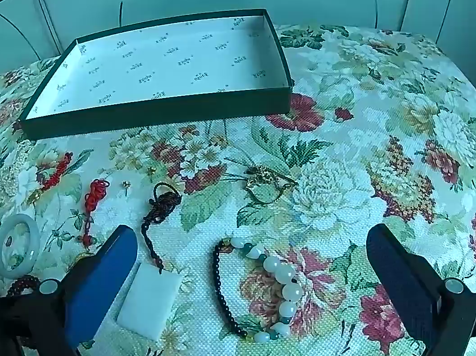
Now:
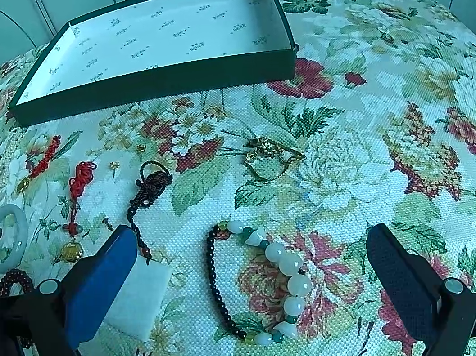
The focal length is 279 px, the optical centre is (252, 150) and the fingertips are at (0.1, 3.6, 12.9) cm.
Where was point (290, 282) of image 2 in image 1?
[284, 290]
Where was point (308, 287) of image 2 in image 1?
[299, 294]
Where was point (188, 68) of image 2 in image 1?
[194, 100]
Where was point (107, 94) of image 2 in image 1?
[117, 117]
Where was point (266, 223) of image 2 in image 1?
[264, 240]
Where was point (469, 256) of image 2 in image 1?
[439, 271]
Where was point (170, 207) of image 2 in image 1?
[180, 224]
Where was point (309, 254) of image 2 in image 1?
[300, 266]
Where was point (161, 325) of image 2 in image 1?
[172, 326]
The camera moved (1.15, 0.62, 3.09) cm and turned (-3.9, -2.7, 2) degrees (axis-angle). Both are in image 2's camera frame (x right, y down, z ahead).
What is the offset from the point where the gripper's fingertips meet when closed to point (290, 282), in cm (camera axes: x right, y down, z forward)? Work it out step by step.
Match in image 1: (284, 290)
Lens distortion: too large to triangulate
Depth ≈ 14.4 cm
Right of the camera ≈ 2.2 cm
Down from the camera ≈ 7.5 cm
Offset = (right, down, depth) − fingertips = (2.2, 7.5, 14.4) − (0.1, 3.6, 12.9) = (2.1, 3.9, 1.5) cm
If I closed now, would that point be between the fingertips? no
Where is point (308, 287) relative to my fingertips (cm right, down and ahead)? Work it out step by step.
Match in image 1: (299, 294)
Lens distortion: too large to triangulate
Depth ≈ 14.1 cm
Right of the camera ≈ 3.1 cm
Down from the camera ≈ 7.8 cm
Offset = (right, down, depth) − fingertips = (3.1, 7.8, 14.1) − (0.1, 3.6, 12.9) = (3.0, 4.2, 1.2) cm
If I closed now, would that point be between the fingertips? no
